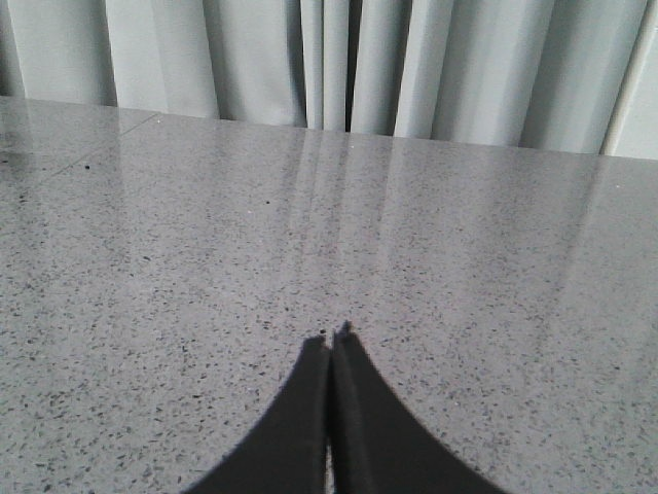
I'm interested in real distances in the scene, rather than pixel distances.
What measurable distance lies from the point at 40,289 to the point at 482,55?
22.17 inches

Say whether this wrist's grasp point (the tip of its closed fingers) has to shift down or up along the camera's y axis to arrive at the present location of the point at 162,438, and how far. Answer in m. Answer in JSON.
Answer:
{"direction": "down", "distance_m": 0.046}

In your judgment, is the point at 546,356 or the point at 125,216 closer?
the point at 546,356

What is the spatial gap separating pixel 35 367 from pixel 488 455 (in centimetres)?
19.6

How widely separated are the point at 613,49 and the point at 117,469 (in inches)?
25.73

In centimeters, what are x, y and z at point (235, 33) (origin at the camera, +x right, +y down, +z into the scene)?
(-12.4, -25.9, 64.7)

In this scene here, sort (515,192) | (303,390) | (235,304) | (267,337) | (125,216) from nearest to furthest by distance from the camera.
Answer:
(303,390)
(267,337)
(235,304)
(125,216)
(515,192)

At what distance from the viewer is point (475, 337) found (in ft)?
0.891

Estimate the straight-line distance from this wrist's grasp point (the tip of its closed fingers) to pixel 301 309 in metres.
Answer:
0.165

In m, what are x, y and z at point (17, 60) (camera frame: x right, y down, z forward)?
(-0.410, -0.229, 0.661)

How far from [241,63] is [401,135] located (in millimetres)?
231

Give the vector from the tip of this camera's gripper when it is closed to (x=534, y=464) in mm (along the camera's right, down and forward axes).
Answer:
(79, 58, 83)

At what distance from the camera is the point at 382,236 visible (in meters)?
0.378

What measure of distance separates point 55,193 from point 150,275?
154 mm

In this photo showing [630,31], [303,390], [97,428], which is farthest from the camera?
[630,31]

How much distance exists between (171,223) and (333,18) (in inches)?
14.77

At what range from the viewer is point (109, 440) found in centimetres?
19.2

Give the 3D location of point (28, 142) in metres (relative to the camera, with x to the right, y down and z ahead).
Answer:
(-0.299, -0.092, 0.499)

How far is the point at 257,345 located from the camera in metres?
0.250

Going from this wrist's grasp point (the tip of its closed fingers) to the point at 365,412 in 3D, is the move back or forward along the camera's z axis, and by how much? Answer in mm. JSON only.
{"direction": "back", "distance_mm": 37}

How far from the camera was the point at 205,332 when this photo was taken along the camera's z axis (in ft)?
0.838

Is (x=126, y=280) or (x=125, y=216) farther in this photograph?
(x=125, y=216)

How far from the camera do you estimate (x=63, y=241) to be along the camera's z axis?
0.327 meters

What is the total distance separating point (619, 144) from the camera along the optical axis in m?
0.638

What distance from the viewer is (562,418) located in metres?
0.223

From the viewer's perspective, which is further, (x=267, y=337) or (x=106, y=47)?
(x=106, y=47)

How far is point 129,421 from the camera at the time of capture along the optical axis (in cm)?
20.2
